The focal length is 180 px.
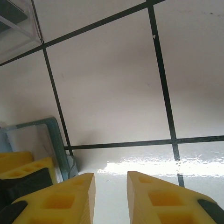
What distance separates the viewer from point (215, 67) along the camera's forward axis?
0.120 m

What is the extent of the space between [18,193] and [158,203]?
0.098 m

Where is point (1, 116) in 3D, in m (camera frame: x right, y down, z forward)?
(-0.132, 0.005, 0.214)

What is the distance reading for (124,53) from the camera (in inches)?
5.54

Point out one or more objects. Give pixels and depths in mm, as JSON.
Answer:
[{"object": "box", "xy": [27, 26], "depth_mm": 168}]

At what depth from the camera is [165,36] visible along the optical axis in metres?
0.127

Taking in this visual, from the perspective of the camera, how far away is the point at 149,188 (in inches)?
2.80

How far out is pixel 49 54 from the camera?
0.168 m

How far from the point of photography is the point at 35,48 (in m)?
0.173

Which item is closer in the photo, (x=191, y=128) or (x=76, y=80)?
(x=191, y=128)

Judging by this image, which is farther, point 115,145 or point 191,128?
point 115,145

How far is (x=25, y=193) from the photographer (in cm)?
12.6

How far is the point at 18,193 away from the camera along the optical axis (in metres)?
0.121

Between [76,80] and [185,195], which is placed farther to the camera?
[76,80]

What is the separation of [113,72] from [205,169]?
10.0 centimetres

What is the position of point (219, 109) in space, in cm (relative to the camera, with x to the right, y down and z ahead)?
(7.1, -0.1, 12.4)

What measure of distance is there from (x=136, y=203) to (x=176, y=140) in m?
0.086

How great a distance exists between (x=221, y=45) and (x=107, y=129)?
102 millimetres
